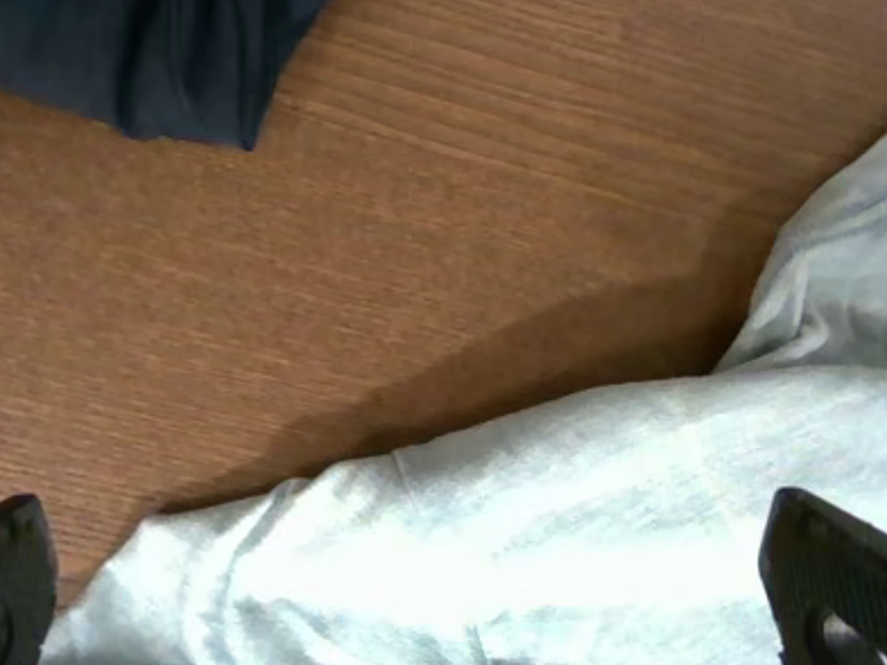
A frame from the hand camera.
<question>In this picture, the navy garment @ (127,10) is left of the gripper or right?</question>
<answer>left</answer>
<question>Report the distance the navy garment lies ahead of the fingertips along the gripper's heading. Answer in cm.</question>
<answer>13.8</answer>
